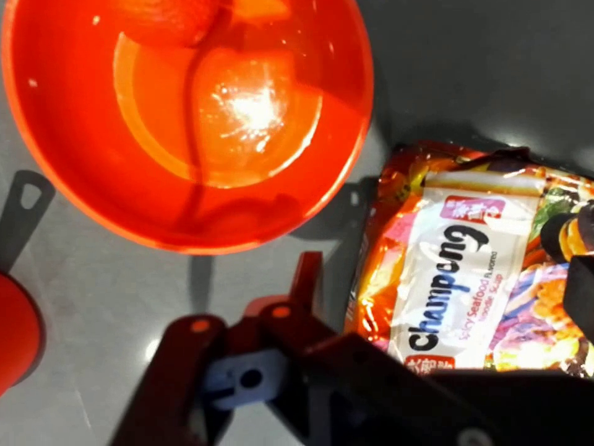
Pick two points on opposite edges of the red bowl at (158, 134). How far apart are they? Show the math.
Real size ≈ 13.8 cm
Edge pixels: (18, 127), (367, 127)
Size in pixels = 367 − 18 = 349 px
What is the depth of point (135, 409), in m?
0.081
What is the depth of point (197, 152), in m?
0.231
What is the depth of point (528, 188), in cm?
20.1
